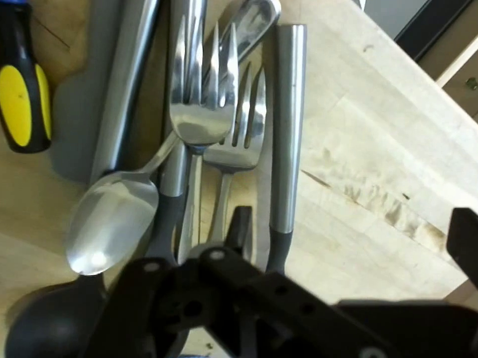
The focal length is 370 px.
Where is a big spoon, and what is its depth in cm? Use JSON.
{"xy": [114, 213], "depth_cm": 23.5}
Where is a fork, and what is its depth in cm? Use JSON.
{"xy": [203, 117], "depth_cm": 23.2}
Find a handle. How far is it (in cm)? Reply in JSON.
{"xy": [19, 80], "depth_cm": 21.7}
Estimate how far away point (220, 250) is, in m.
0.12
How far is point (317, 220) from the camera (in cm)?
33.8
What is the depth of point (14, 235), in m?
0.29
